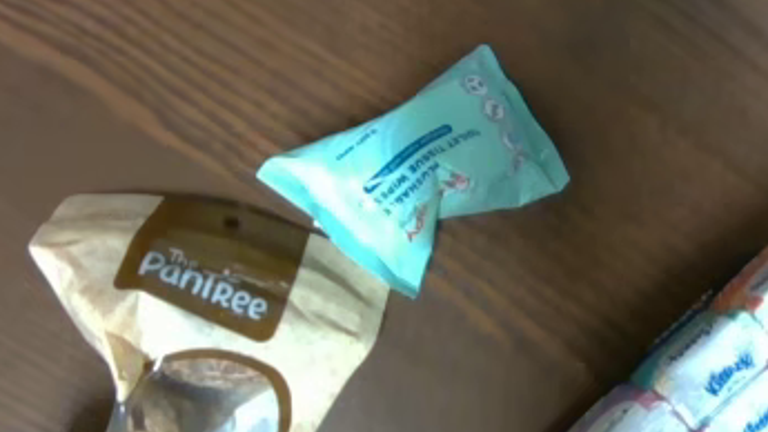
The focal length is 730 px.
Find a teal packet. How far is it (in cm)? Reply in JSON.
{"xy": [450, 159], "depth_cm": 32.4}
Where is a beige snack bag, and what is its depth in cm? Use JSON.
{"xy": [223, 306], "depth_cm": 31.0}
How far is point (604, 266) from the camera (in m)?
0.380
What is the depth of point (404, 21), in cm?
36.9
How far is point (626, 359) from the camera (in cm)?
38.0
